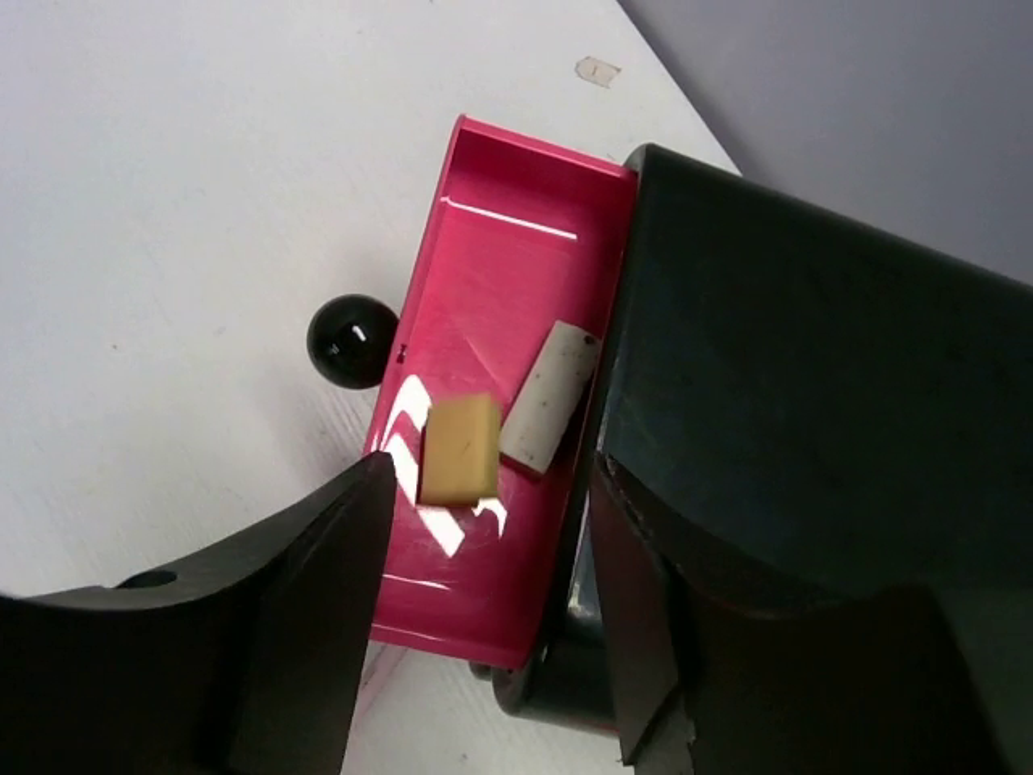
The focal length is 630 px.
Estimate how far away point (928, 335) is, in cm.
21.0
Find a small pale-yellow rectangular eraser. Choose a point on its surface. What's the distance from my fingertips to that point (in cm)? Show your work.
Where the fingertips would meet: pixel (490, 467), depth ≈ 14.9 cm
Small pale-yellow rectangular eraser: pixel (460, 435), depth ≈ 20.2 cm
Forward = object depth − fingertip depth = 20.2 − 14.9 = 5.3 cm
Right of the fingertips ≈ -1.2 cm
Down from the fingertips ≈ -0.4 cm
Total distance = √(forward² + right² + down²) = √(5.3² + (-1.2)² + (-0.4)²) = 5.4 cm
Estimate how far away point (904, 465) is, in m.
0.194
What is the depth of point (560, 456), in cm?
21.4
